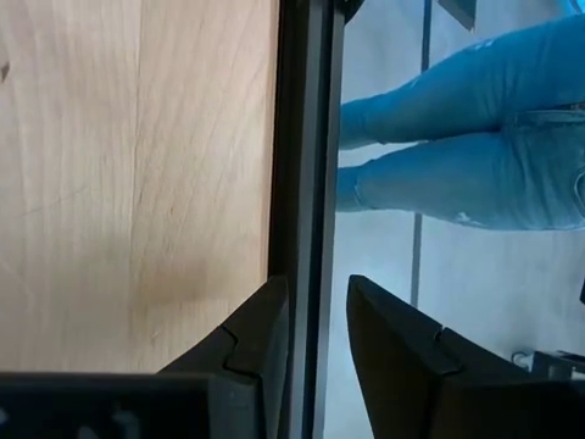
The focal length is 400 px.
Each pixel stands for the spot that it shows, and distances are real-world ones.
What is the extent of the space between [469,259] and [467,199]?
1.53m

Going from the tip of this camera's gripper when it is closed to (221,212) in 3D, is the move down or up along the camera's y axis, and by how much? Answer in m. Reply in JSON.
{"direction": "up", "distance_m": 0.022}

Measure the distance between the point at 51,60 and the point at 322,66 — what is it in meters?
0.09

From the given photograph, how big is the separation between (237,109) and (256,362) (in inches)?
3.39

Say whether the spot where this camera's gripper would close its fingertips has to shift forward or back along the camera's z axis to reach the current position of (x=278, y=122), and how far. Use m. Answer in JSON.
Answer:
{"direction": "forward", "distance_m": 0.028}

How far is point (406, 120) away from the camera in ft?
2.72

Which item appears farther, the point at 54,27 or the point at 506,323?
the point at 506,323

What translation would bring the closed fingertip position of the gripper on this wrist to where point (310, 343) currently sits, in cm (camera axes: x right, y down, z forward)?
(0.2, 2.4, 3.2)

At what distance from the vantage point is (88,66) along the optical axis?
9.0 cm

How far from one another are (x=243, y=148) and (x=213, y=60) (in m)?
0.03

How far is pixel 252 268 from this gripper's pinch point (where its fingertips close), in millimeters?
28

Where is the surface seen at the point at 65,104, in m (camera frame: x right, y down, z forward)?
(-0.052, -0.026, 0.087)

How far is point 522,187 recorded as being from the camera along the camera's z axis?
634 mm

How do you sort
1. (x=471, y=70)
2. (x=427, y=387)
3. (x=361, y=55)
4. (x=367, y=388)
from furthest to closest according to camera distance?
(x=361, y=55), (x=471, y=70), (x=367, y=388), (x=427, y=387)

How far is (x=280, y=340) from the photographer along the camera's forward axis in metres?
0.09

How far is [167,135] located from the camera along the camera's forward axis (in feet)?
0.35

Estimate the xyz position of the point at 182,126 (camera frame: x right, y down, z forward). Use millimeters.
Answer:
(-31, -26, 110)

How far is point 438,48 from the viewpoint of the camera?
183.7 cm

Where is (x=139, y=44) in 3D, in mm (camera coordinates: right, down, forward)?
(-39, -45, 99)

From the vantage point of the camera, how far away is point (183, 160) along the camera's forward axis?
110 mm

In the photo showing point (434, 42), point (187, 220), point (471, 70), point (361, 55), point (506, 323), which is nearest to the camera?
point (187, 220)

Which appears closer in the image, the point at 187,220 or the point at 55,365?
the point at 55,365

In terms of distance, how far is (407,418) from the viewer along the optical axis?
0.208ft

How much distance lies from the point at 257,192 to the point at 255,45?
0.05 m

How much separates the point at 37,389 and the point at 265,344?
3.8cm

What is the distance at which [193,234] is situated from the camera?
0.11 metres

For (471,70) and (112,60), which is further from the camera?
(471,70)
